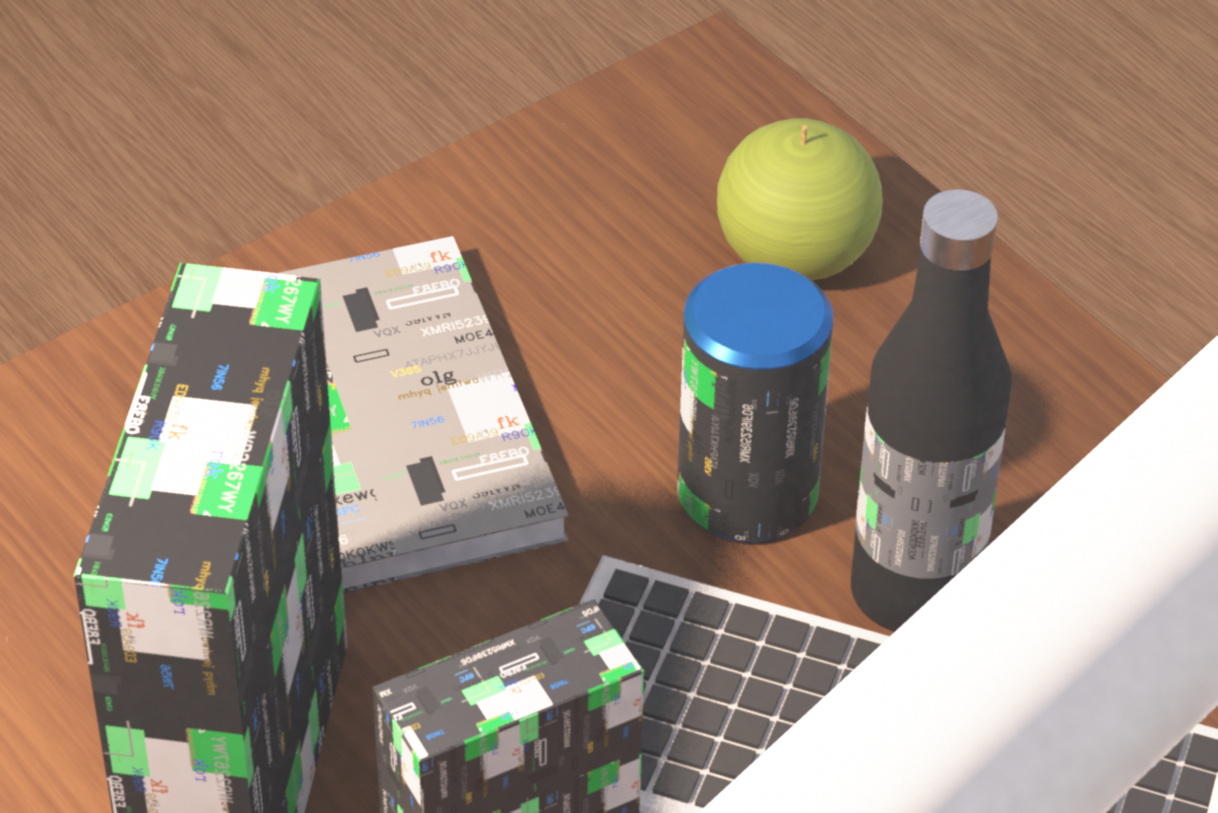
**Ranking the box at <219, 556> and the book at <425, 422> by distance from the camera, which comes out farther?**
The book.

**If I'm looking through this camera, how far away is the bottle at <933, 422>?**
1.39 m.

**How far does the camera sit from the can at <753, 401>?**
1.45 m.

